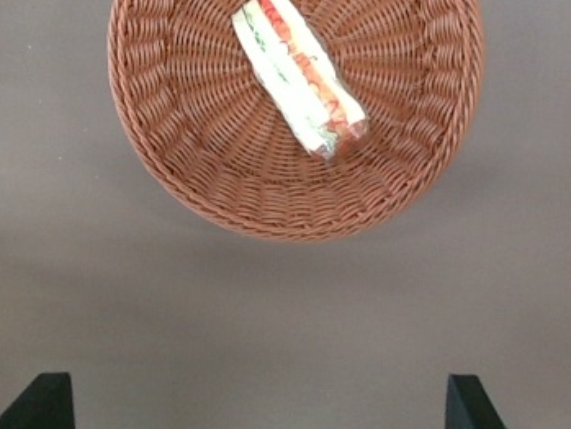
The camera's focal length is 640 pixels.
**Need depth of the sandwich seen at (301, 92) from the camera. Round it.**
46 centimeters

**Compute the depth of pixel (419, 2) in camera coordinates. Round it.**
51 centimeters

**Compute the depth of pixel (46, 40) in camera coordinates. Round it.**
55 centimeters

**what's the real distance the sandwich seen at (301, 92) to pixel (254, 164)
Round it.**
12 centimeters

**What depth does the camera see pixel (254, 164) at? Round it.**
56 centimeters

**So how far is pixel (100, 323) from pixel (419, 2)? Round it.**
42 centimeters

